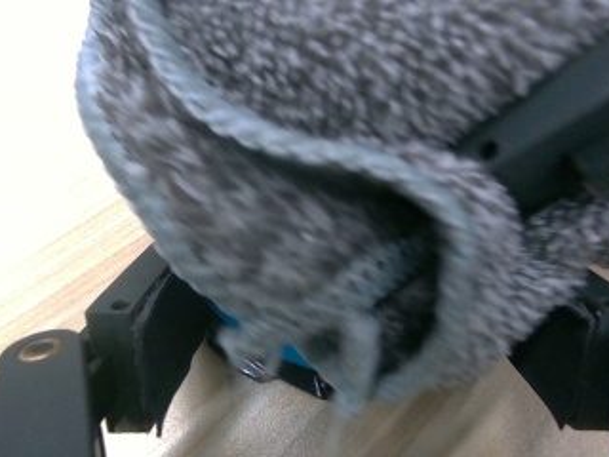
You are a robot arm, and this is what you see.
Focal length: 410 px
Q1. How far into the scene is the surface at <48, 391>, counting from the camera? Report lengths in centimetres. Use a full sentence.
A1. From the lens, the surface at <48, 391> is about 5.8 centimetres away.

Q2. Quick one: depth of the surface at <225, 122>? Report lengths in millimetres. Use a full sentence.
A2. From where the picture was taken, the surface at <225, 122> is about 43 millimetres away.

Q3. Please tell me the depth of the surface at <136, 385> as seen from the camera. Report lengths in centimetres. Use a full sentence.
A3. The distance between the lens and the surface at <136, 385> is 7.2 centimetres.

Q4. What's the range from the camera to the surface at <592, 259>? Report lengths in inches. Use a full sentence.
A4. Measured from the camera, the surface at <592, 259> is 2.6 inches away.

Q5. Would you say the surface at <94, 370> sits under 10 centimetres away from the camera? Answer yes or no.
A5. Yes.

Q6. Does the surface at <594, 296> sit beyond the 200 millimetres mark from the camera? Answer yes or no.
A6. No.

